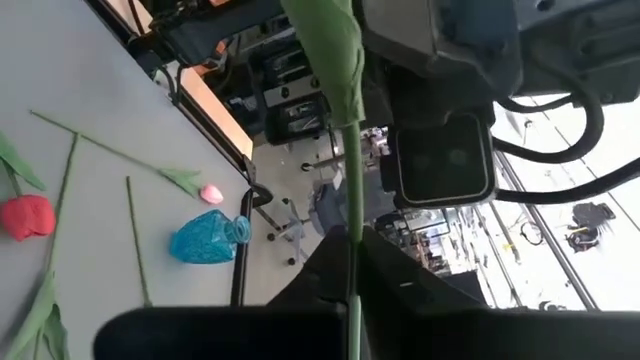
Operator: How broad is the blue vase located at <208, 238>? Tell me briefly.
Robot: 8.5 centimetres or so.
Operator: Give an estimate of the overall length of the blue vase located at <208, 238>. Tell me briefly.
Robot: I'd say 13.1 centimetres.
Operator: Which is the more distant of the thin stem located at <353, 204> and the small pink bud located at <212, 193>? Tell me briefly.
Robot: The small pink bud, I'd say.
Operator: What depth does the camera see the blue vase located at <208, 238> at? Tell me briefly.
Robot: I'd estimate 49.5 centimetres.
